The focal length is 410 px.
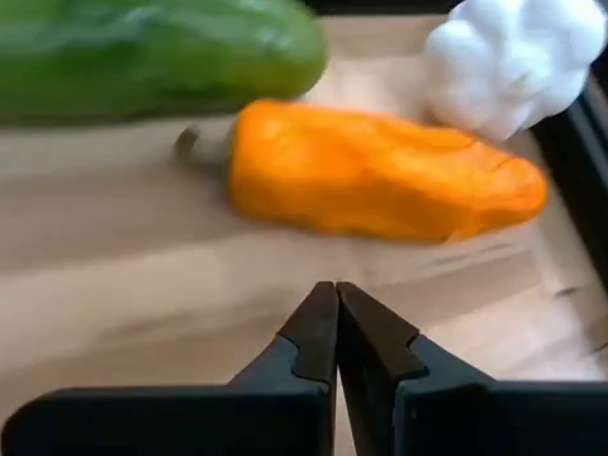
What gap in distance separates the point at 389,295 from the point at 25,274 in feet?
0.39

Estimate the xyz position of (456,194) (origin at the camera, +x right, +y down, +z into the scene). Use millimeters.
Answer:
(50, -11, 133)

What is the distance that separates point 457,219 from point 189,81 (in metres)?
0.10

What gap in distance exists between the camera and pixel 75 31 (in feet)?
0.38

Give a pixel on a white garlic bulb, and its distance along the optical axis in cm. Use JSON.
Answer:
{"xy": [517, 57], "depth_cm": 14.3}

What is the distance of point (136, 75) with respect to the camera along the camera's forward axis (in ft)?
0.41

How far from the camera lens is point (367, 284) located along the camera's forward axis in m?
0.15

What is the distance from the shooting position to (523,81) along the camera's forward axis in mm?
146

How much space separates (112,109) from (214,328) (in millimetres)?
78

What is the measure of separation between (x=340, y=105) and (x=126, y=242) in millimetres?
98

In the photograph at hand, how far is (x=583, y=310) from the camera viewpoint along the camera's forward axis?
6.34 inches

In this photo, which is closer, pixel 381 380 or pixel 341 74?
pixel 381 380

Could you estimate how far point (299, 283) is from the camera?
5.56 inches

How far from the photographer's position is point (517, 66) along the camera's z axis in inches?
5.66

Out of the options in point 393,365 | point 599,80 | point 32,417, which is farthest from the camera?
point 599,80

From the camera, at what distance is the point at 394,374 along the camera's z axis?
0.06m

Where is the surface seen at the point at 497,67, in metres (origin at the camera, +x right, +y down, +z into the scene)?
(0.069, -0.057, 0.145)

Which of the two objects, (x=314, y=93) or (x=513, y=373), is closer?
(x=513, y=373)

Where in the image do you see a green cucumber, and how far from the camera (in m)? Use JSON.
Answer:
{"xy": [99, 57], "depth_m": 0.119}

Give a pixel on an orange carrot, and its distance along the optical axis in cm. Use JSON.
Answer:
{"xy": [384, 190], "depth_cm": 12.8}
